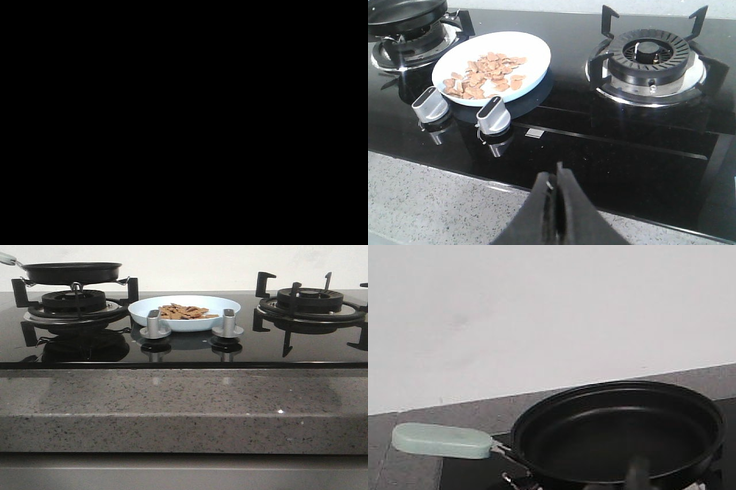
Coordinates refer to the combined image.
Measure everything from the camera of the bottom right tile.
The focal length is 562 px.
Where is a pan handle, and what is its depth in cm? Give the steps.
Pixel: (443, 441)
Edges: (392, 432), (513, 453)
Apparent size = √((513 - 392)² + (453 - 432)²) = 123 px
True size ≈ 8.3 cm
Distance = focal length · true size / apparent size = 562 · 8.3 / 123 = 37.9 cm
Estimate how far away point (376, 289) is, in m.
0.62
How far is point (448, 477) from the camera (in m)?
0.54
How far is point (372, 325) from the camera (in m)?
0.63
